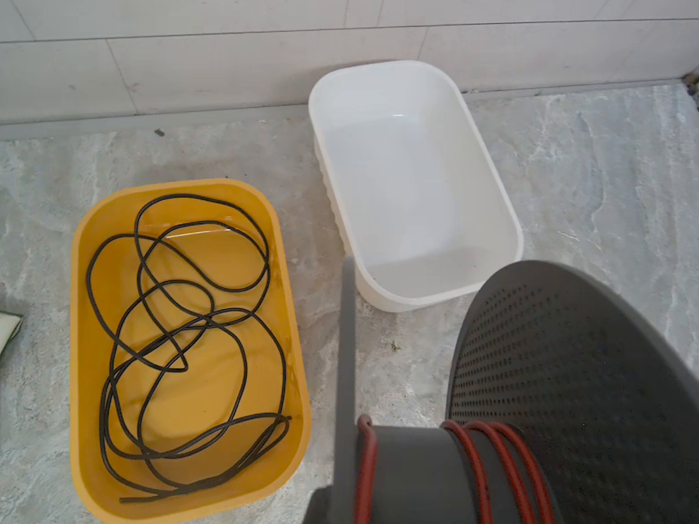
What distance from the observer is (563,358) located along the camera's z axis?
10.5cm

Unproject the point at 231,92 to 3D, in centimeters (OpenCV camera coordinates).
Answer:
(-14.1, -18.4, 45.5)

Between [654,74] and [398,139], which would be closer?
[398,139]

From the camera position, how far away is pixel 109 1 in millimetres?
345

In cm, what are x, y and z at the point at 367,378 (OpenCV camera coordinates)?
(1.6, 10.4, 35.5)

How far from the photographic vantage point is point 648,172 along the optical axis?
1.685ft

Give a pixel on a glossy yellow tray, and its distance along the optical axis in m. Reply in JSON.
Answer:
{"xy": [75, 367], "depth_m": 0.261}

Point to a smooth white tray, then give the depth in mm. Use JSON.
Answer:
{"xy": [415, 202], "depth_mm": 435}

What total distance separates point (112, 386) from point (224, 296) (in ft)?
0.375

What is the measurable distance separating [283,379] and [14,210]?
307 mm

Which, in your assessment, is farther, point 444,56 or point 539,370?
point 444,56

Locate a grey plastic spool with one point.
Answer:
(427, 492)

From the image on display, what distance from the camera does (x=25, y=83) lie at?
386mm

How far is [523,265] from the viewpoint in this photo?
0.421 feet

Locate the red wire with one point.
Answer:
(509, 465)

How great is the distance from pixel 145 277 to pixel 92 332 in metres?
0.075

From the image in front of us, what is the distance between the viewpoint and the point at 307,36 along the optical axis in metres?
0.420

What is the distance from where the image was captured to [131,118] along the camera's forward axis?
1.405 feet

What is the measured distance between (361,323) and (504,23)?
1.204 feet

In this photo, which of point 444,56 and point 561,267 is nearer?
point 561,267

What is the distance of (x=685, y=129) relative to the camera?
55.3 centimetres
